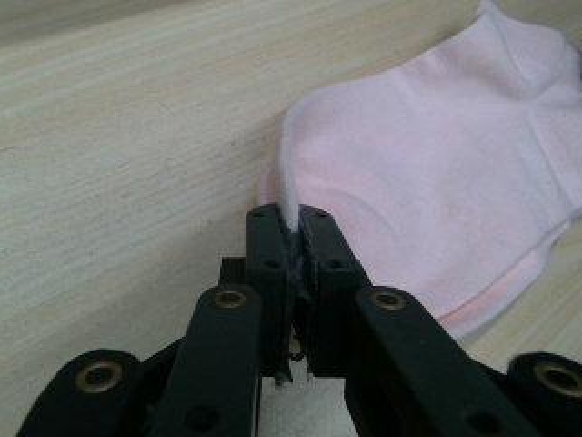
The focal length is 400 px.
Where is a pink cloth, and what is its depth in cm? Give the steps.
Position in the image: (455, 150)
Edges: (376, 75), (543, 265)
Size in the image = √((543 − 376)² + (265 − 75)²) = 253 px
True size ≈ 8.6 cm
Depth = focal length × true size / size in the image = 400 × 8.6 / 253 = 13.6 cm
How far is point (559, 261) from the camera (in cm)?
14.7
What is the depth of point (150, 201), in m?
0.12
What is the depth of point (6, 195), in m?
0.11
